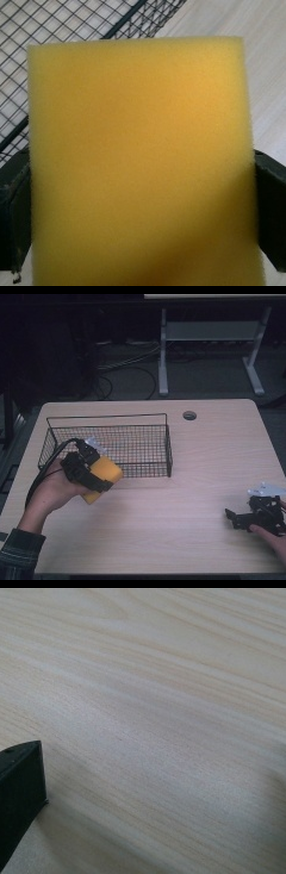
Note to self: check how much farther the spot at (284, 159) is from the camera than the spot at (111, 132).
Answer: about 15.6 cm
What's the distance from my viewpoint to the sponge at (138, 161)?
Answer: about 7.0 cm
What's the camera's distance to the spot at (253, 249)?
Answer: about 7.8 cm
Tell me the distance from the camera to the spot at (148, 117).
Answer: about 7.0 cm
